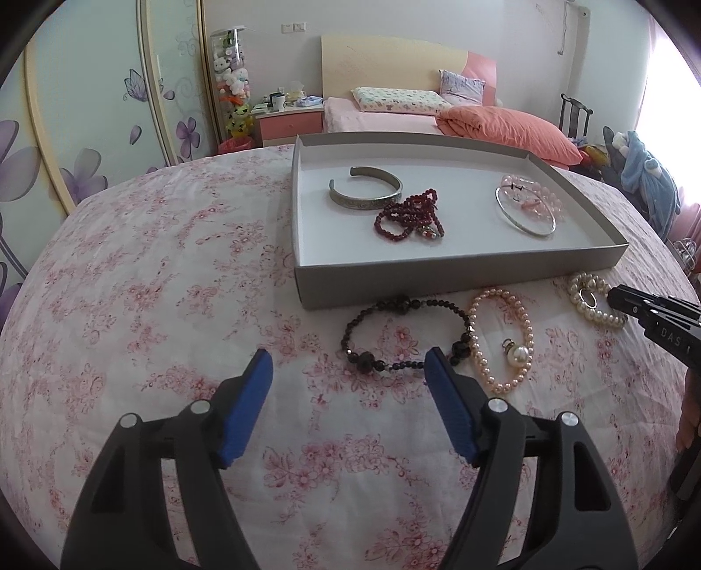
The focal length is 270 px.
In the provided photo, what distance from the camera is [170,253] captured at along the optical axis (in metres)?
0.184

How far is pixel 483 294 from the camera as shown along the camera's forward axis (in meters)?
0.158

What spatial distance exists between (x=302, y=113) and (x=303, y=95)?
263 mm

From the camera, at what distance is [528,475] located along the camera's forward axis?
0.087m

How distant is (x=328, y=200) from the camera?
0.223 metres

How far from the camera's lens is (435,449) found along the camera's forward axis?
103 millimetres

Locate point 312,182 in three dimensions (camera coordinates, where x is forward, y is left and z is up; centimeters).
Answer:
(24.3, 3.6, 9.9)

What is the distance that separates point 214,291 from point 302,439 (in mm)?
109

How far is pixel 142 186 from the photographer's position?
0.914 feet

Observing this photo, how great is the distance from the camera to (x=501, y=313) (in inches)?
5.99

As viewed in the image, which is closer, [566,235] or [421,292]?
[421,292]

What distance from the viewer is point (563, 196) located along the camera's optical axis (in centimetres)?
24.7

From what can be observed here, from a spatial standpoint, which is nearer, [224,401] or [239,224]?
[224,401]

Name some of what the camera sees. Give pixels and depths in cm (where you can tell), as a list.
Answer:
- grey tray [438,276]: 14.3 cm
- silver cuff [366,193]: 23.1 cm
- pink pearl bracelet [501,341]
- flowered bedspread [154,284]: 16.3 cm
- black bead bracelet [405,337]

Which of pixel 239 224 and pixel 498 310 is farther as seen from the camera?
pixel 239 224

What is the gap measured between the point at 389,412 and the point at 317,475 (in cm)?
4.5

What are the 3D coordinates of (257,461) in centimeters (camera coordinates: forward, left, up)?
(9.8, 4.2, -7.9)

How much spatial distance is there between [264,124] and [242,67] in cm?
51.7
